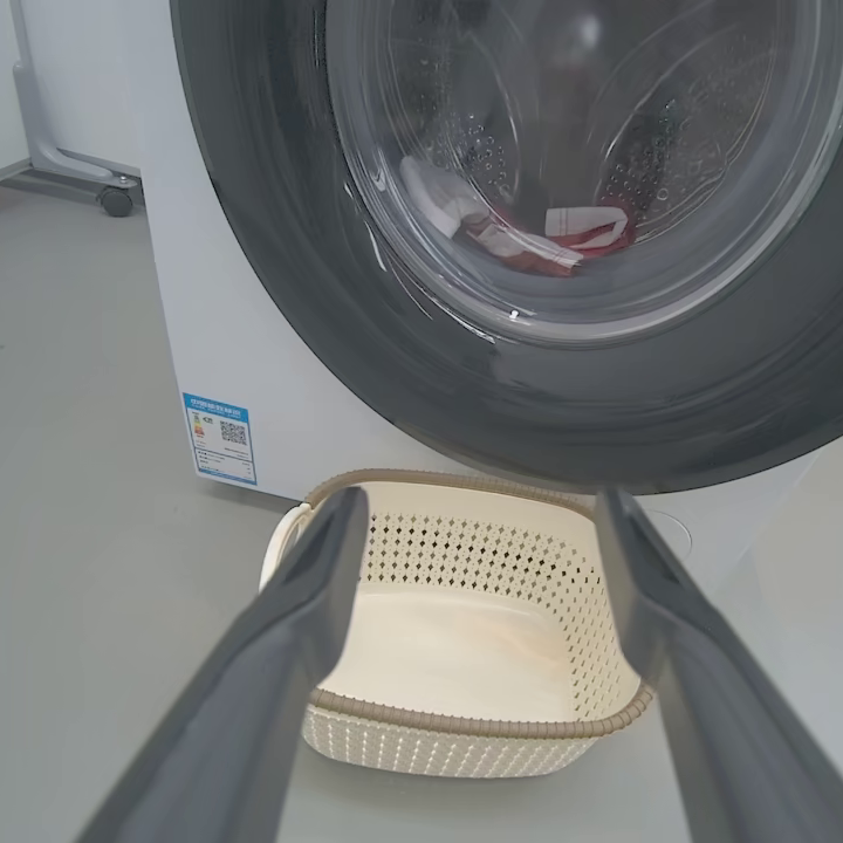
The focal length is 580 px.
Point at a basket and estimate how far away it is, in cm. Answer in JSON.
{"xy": [478, 686], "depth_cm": 49.2}
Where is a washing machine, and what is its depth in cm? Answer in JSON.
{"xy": [582, 241], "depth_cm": 45.3}
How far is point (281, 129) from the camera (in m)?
0.365
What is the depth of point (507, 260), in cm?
45.4
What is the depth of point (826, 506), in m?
0.810
